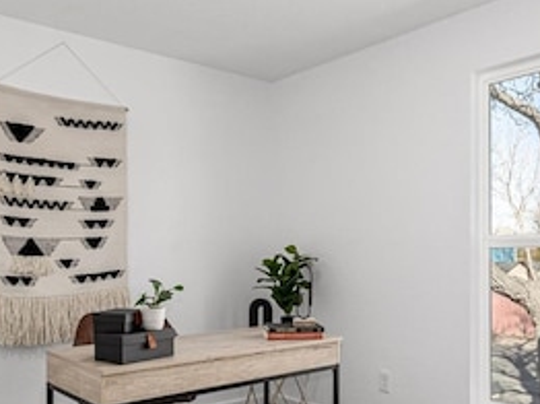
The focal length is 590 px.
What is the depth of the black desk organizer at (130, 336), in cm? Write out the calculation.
Opposite edges: (93, 335), (177, 336)
True size ≈ 30.0 cm
Apparent size = √((177 − 93)² + (336 − 335)²) = 84 px
Distance from the camera = focal length × true size / apparent size = 590 × 30.0 / 84 = 210.7 cm
